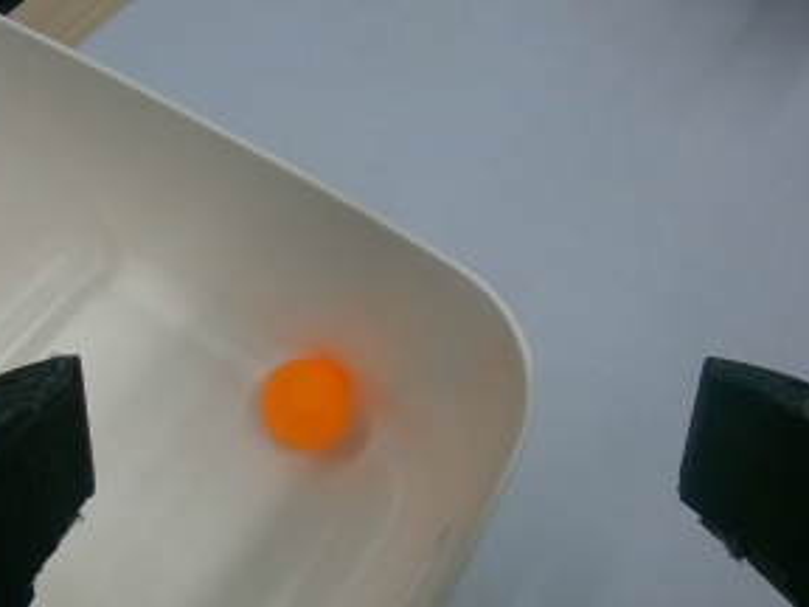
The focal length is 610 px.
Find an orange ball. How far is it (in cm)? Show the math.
Position in the image: (307, 403)
Endpoints: (259, 404), (352, 404)
Apparent span = 352 - 259 = 93 px
Actual span: about 4.0 cm
Distance = focal length * actual span / apparent span = 610 * 4.0 / 93 = 26.2 cm
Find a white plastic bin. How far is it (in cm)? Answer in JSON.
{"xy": [161, 212], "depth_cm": 25.1}
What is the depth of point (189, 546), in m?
0.269
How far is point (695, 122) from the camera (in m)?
0.352
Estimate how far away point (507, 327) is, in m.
0.146
